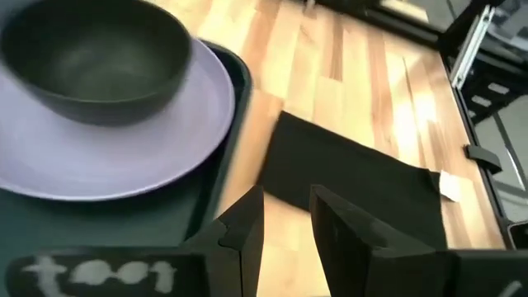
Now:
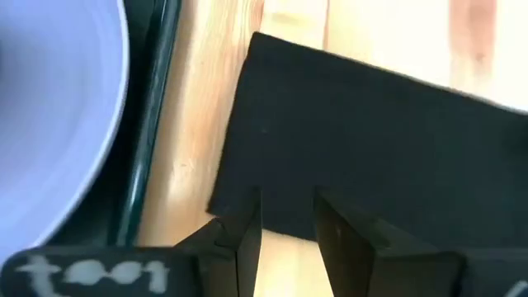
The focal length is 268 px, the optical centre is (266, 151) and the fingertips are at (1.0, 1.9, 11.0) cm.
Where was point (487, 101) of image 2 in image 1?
[397, 159]
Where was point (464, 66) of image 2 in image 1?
[382, 143]
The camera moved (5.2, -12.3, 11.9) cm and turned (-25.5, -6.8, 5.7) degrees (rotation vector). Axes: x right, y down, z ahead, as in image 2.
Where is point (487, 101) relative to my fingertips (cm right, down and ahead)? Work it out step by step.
Same point in image 1: (397, 159)
Lens distortion: small
With the camera's turn undone = (397, 159) rotated by (25.5, 6.8, -5.7) degrees = (450, 10)
Parallax in y = 10 - 101 = -91 px
Pixels from centre = 10 - 151 = -141 px
Depth = (focal length * move down - pixels from centre * move ahead) / parallax = (268 * (-12.3) - (-141) * 11.9) / (-91) = (-3296.4 - (-1677.9)) / (-91) = -1618.5 / (-91) = 17.8 cm
Right of the camera: about 14.9 cm
Down from the camera: about -3.3 cm
Offset = (right, down, depth) - fingertips = (14.9, -3.3, 17.8) - (1.0, 1.9, 11.0) = (13.9, -5.2, 6.8) cm
Would closing now pinch that exact spot? no
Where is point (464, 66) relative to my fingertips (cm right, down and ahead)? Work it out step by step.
Same point in image 1: (382, 143)
Lens distortion: small
With the camera's turn undone = (382, 143) rotated by (25.5, 6.8, -5.7) degrees = (434, -9)
Parallax in y = -9 - 66 = -75 px
Pixels from centre = -9 - 151 = -160 px
Depth = (focal length * move down - pixels from centre * move ahead) / parallax = (268 * (-12.3) - (-160) * 11.9) / (-75) = (-3296.4 - (-1904)) / (-75) = -1392.4 / (-75) = 18.6 cm
Right of the camera: about 14.0 cm
Down from the camera: about -6.0 cm
Offset = (right, down, depth) - fingertips = (14.0, -6.0, 18.6) - (1.0, 1.9, 11.0) = (13.0, -7.9, 7.6) cm
Would closing now pinch that exact spot? no
